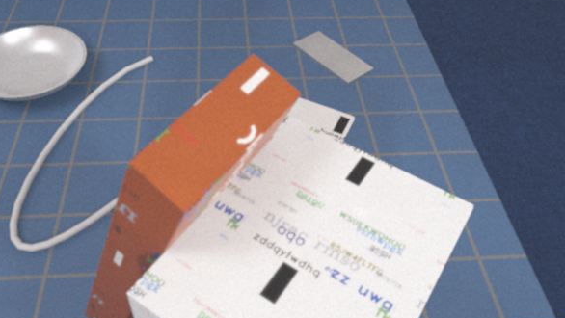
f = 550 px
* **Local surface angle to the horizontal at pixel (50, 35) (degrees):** 54 deg
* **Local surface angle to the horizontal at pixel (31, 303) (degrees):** 0 deg
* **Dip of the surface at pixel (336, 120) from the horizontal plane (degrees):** 0 deg
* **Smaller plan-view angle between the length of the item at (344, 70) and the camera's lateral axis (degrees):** 49 deg
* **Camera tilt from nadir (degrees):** 42 deg
